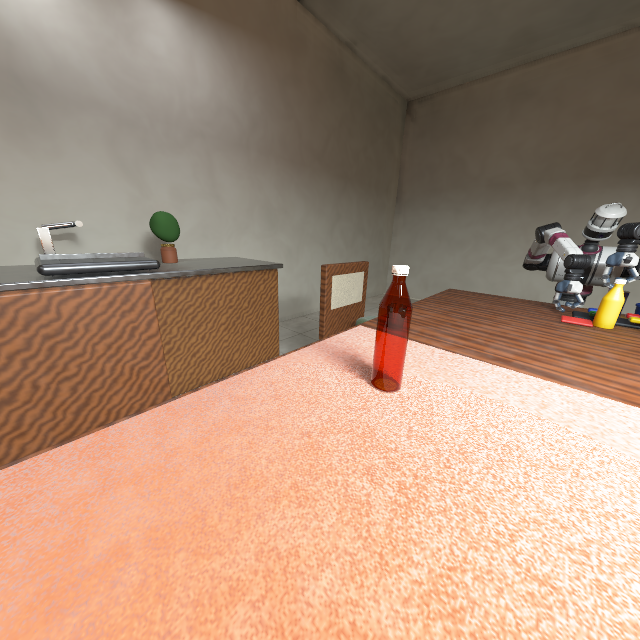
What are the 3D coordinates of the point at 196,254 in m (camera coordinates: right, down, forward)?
(-1.191, -0.632, 2.443)

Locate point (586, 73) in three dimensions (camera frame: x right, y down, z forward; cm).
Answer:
(321.9, -297.7, 305.8)

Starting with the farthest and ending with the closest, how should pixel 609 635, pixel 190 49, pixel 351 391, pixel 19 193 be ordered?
pixel 190 49, pixel 19 193, pixel 351 391, pixel 609 635

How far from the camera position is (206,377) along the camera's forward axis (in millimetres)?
1948

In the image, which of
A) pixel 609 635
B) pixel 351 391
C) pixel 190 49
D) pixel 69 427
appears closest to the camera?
pixel 609 635

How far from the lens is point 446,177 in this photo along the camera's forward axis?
14.006ft

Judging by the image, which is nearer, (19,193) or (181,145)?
(19,193)

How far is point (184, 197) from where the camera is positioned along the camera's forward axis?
225.5cm

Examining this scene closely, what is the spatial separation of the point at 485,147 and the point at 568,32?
3.950ft

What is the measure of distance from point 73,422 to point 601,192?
5.285 metres

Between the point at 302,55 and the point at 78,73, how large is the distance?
7.208ft

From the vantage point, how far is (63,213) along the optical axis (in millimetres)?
1741

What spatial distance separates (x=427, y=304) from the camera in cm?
134.0

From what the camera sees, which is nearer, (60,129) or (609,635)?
(609,635)

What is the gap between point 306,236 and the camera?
3.430 m

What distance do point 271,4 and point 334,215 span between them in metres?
2.087

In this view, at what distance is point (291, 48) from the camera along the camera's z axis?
2659mm

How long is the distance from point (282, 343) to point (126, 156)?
6.604ft

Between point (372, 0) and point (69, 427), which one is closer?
point (69, 427)

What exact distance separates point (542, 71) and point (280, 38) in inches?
133.75

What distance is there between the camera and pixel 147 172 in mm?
2023

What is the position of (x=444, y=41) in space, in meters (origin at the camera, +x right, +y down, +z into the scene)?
(1.502, -3.360, 3.055)

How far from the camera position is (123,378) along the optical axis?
34.70 inches
